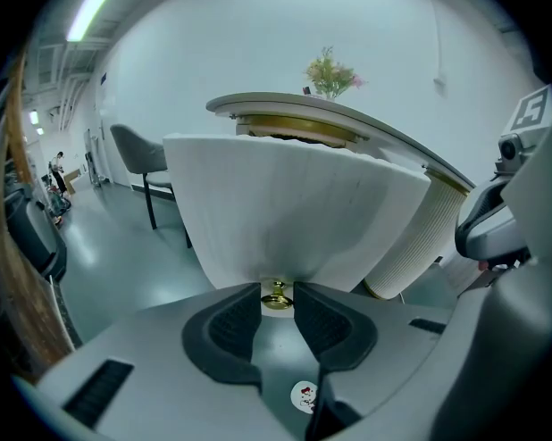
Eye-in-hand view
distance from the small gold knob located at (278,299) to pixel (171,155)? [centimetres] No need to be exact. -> I'd say 14 centimetres.
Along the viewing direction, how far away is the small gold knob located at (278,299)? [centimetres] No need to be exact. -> Somewhere near 10 centimetres.
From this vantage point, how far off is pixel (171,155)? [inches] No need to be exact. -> About 3 inches from the camera.
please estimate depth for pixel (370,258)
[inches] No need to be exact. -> 4 inches from the camera.
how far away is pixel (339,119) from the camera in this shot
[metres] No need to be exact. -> Depth: 0.18 metres.
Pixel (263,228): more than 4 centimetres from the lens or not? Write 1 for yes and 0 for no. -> 1
